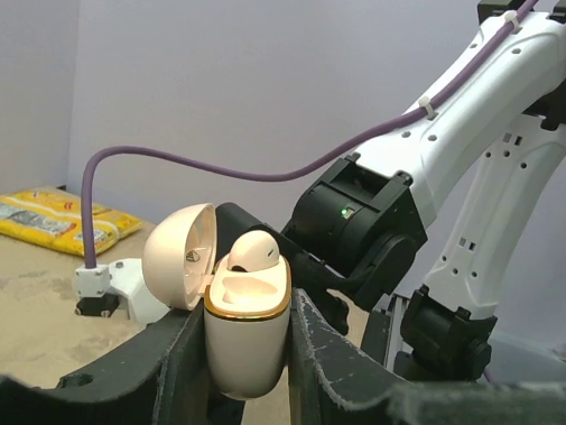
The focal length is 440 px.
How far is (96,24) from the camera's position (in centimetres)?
85.0

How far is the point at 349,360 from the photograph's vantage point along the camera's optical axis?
0.086 meters

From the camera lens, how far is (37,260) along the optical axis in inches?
24.16

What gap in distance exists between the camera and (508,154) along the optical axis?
40.5cm

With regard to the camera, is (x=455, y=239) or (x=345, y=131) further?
(x=345, y=131)

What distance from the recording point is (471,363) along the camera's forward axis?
0.431 metres

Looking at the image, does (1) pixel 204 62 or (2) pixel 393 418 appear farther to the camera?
(1) pixel 204 62

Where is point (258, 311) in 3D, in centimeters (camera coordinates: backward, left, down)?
(-10.5, 0.6, 2.4)

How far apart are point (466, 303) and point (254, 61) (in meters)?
0.545

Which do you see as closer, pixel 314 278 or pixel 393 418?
pixel 393 418

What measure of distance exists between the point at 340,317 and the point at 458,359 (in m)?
0.201

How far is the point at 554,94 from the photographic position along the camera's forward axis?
364 mm

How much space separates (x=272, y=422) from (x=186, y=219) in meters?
0.389

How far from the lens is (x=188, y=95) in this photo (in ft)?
2.702

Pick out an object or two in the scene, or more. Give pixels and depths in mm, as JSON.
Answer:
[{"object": "cream charging case", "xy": [243, 351], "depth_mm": 104}]

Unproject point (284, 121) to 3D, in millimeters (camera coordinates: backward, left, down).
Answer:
(-778, -1, -160)

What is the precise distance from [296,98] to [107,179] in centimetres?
44.5

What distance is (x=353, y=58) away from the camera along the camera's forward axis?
721 mm
